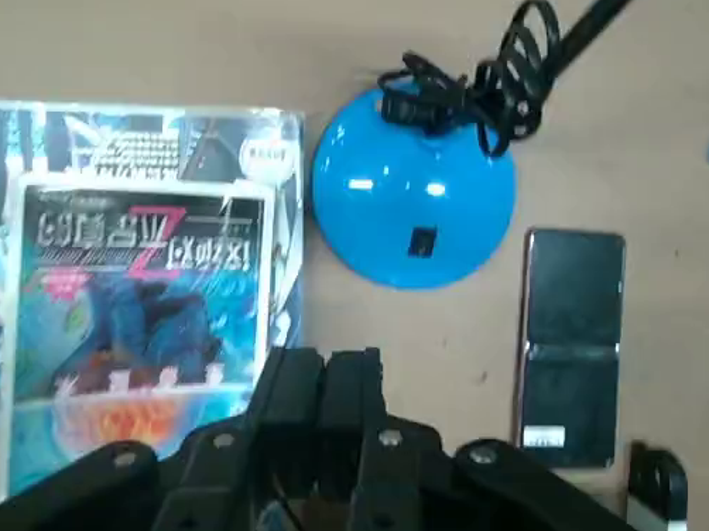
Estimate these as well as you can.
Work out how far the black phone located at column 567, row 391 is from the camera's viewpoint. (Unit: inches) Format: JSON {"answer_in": 15.0}
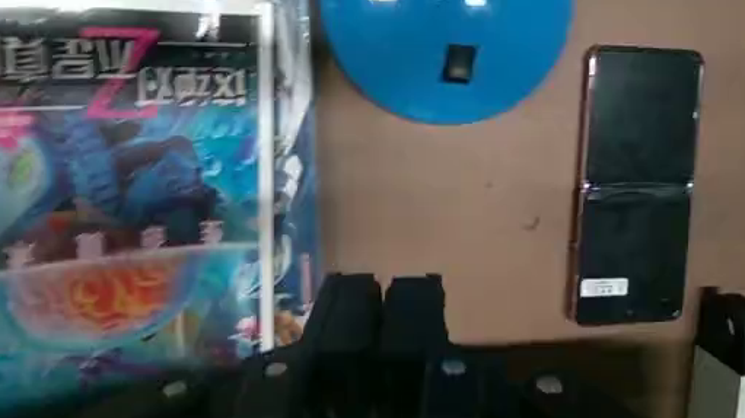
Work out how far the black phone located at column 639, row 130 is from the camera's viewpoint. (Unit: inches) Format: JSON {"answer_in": 13.2}
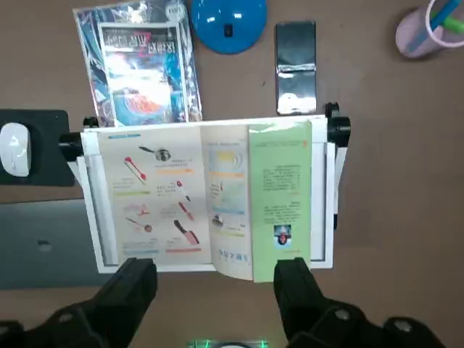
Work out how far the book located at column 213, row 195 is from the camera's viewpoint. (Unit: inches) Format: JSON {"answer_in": 17.3}
